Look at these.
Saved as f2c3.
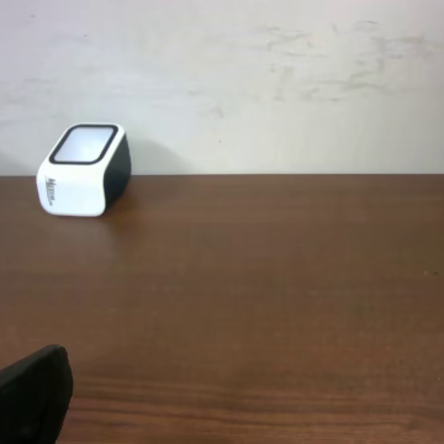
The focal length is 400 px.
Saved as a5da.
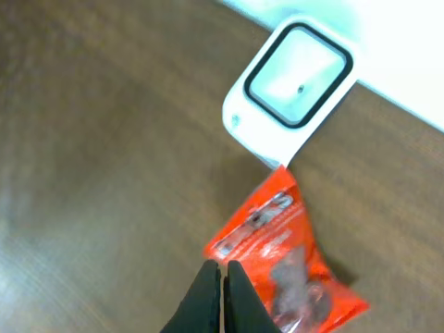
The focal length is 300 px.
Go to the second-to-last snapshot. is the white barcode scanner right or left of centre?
Left.
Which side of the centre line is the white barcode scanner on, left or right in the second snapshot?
Right.
